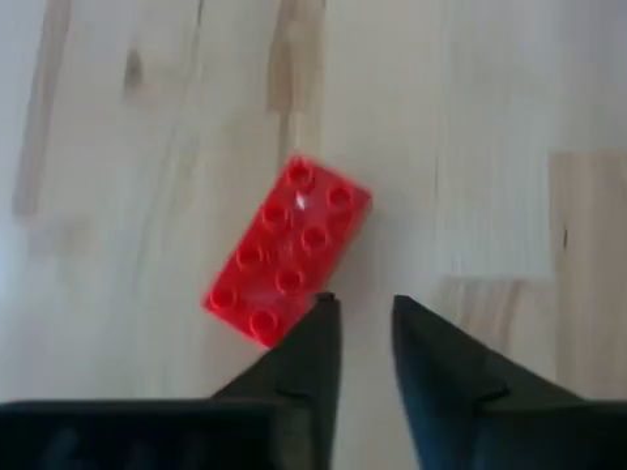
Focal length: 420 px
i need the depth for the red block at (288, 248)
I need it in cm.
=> 14.4 centimeters.
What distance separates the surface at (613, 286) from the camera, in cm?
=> 14.7 centimeters.
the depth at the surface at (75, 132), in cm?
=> 18.4 centimeters.
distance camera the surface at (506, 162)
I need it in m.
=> 0.159 meters.
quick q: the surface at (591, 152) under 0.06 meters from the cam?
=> No.
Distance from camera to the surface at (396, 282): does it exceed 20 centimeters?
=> No.
